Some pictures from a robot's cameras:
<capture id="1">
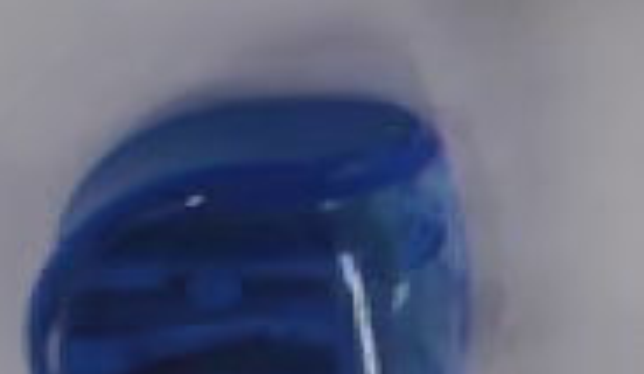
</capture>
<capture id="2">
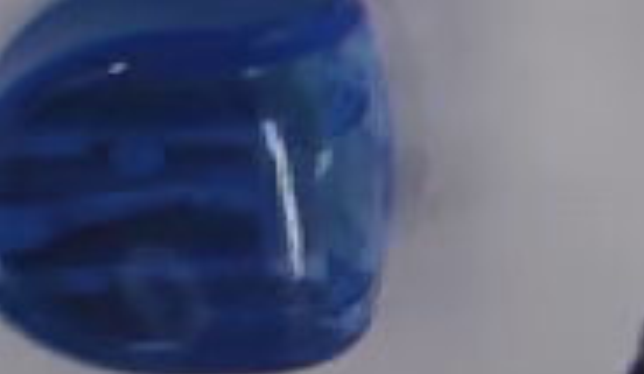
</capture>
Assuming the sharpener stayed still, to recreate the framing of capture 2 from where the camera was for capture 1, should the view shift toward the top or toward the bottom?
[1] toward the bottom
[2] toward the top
[1]
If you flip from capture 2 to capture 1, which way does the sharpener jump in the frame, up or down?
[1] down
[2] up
[1]
